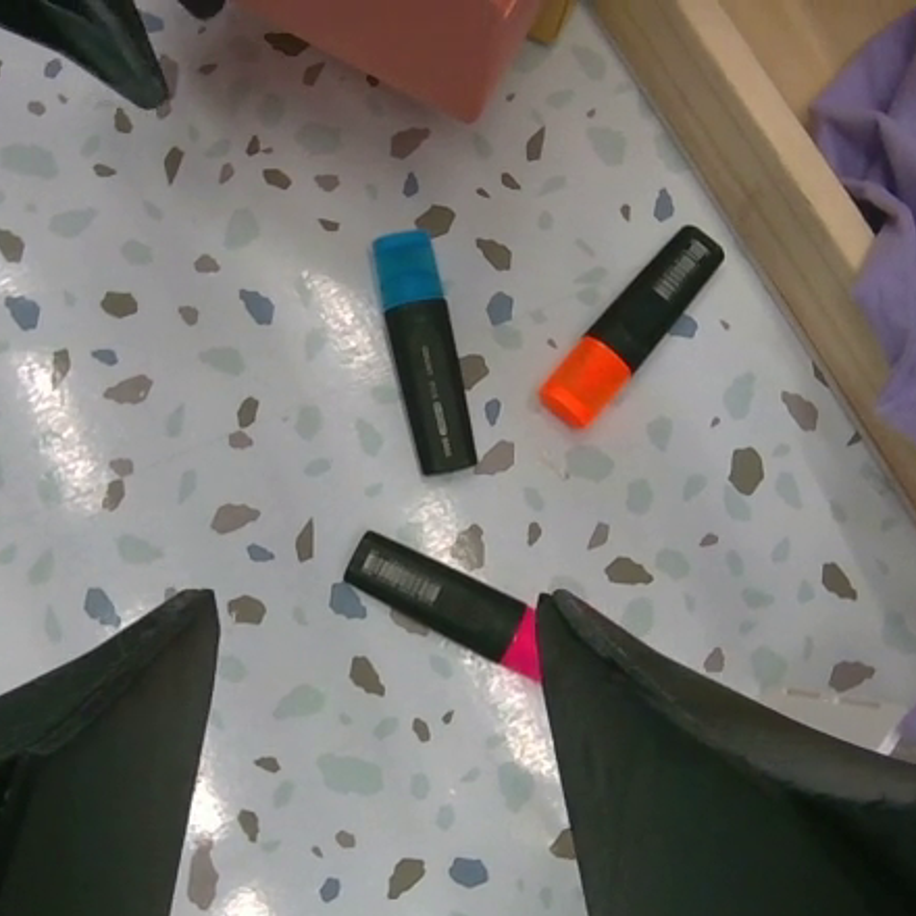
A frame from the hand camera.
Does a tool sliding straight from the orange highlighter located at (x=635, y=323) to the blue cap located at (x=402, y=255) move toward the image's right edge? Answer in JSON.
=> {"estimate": "no"}
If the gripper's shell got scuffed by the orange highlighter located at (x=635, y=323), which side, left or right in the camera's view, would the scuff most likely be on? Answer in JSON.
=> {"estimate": "right"}
